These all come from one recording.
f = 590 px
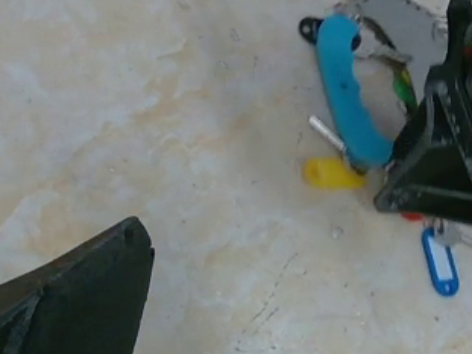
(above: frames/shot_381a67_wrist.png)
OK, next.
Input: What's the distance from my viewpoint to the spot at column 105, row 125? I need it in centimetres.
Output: Roughly 34.6 cm.
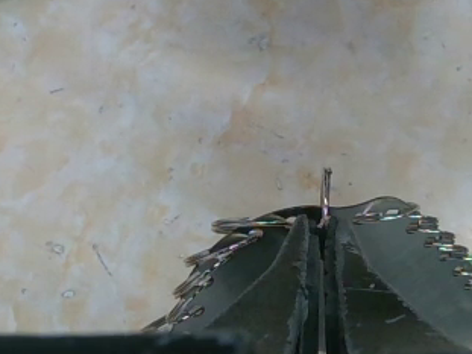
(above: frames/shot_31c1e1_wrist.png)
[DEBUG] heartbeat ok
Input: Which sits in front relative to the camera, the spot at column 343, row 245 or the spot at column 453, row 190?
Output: I'd say the spot at column 343, row 245.
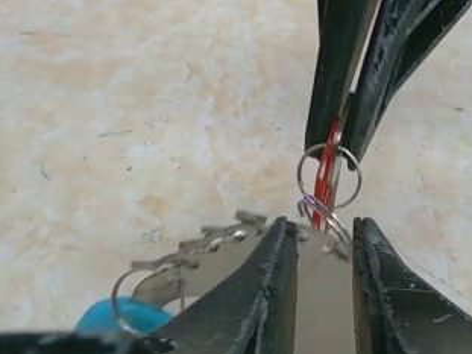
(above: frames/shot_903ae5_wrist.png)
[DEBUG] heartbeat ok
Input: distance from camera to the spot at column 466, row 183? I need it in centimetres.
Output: About 39.0 cm.
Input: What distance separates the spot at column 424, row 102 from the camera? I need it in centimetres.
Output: It's about 44.6 cm away.
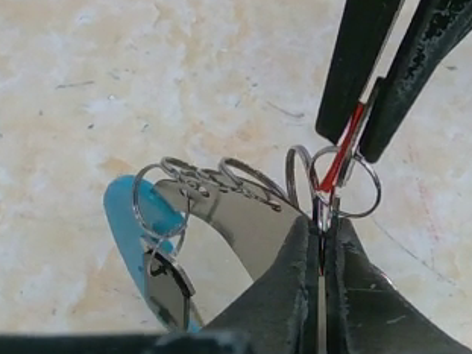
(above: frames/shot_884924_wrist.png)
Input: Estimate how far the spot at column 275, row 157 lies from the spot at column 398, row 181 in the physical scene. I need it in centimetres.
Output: They're about 7.8 cm apart.
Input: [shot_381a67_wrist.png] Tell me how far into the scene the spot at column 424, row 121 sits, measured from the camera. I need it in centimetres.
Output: I'd estimate 37.5 cm.
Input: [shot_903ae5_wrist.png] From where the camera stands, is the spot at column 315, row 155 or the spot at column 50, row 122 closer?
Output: It's the spot at column 315, row 155.
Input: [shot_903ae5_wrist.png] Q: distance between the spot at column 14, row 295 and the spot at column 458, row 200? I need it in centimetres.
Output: I'd say 28.0 cm.
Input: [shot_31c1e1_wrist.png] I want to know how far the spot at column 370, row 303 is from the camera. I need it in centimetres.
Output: 9.1 cm or so.
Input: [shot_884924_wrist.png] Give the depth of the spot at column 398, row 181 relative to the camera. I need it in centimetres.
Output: It's about 35.5 cm away.
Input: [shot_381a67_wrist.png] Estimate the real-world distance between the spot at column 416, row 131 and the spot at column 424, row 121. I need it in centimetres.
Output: Close to 1.1 cm.
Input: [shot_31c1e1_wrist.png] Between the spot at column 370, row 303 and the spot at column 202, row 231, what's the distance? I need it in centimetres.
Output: About 21.5 cm apart.
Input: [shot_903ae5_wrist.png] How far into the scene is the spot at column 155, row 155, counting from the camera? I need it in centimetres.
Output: Close to 43.1 cm.
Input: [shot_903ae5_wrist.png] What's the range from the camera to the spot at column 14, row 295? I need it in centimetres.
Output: The spot at column 14, row 295 sits about 36.6 cm away.
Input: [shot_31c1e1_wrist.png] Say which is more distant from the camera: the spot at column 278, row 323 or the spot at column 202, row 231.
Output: Looks like the spot at column 202, row 231.
